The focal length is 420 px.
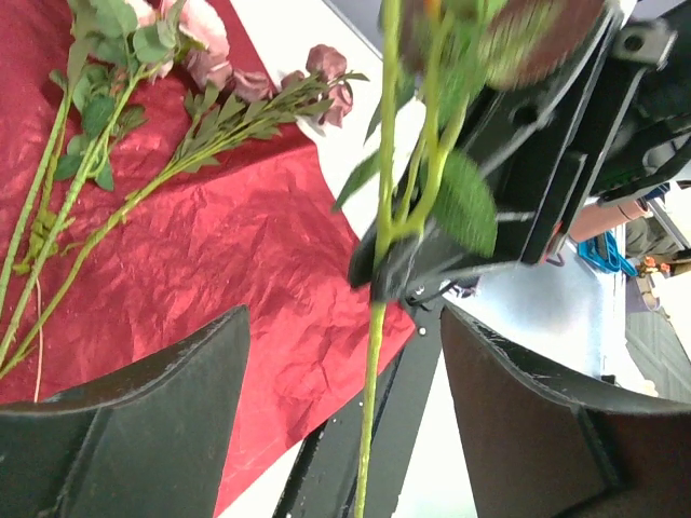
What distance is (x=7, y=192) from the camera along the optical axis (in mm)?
332

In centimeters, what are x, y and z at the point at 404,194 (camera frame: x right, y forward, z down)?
(1.8, 14.1, -2.2)

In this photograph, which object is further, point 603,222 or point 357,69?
point 603,222

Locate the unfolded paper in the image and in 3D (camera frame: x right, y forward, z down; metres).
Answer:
(216, 248), at (-0.132, 0.420, -0.013)

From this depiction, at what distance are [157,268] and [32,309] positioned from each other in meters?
0.10

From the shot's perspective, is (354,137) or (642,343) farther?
(642,343)

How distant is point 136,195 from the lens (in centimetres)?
38.0

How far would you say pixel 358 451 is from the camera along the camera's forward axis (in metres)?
0.45

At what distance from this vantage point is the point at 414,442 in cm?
48.8

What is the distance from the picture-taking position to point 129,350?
1.157 feet

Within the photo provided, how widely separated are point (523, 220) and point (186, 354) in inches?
5.53

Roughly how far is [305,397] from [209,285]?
0.15 meters

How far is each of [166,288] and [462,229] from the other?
321mm

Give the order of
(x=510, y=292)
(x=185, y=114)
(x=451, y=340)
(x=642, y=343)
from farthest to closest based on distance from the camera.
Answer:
(x=642, y=343) → (x=510, y=292) → (x=185, y=114) → (x=451, y=340)

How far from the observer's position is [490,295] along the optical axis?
65.3 cm

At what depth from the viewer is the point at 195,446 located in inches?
3.80

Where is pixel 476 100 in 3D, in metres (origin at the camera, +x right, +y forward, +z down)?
(0.046, 0.152, -0.058)

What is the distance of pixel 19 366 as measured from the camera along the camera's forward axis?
1.011 feet
